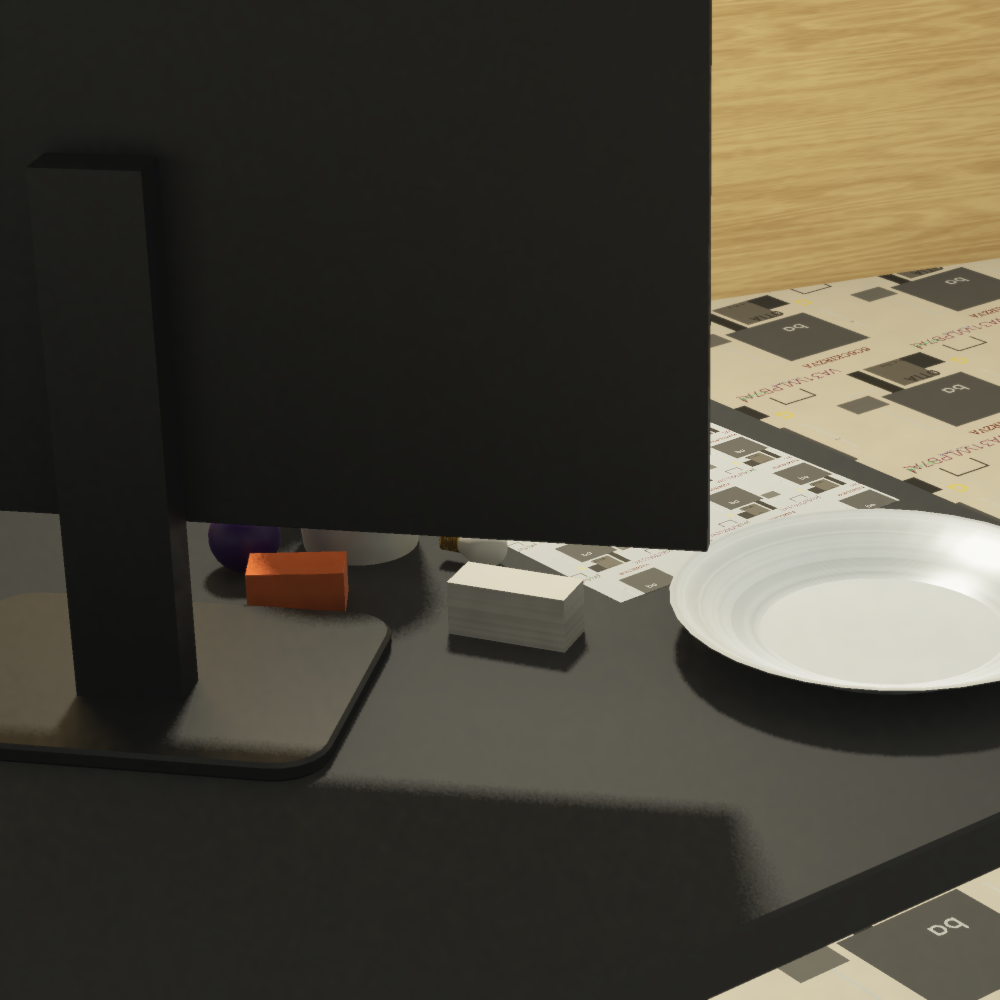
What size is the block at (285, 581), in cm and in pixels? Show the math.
Actual size ≈ 5.4 cm
Edge pixels: (245, 581), (347, 581)
Size in the image = 347 - 245 = 102 px
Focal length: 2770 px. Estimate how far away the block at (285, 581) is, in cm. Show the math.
Depth = focal length · actual size / size in the image = 2770 · 5.4 / 102 = 146.6 cm
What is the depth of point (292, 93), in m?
1.253
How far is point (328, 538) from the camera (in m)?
1.525
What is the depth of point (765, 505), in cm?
159.0
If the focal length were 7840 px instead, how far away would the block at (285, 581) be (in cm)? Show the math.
Depth = focal length · actual size / size in the image = 7840 · 5.4 / 102 = 415.1 cm
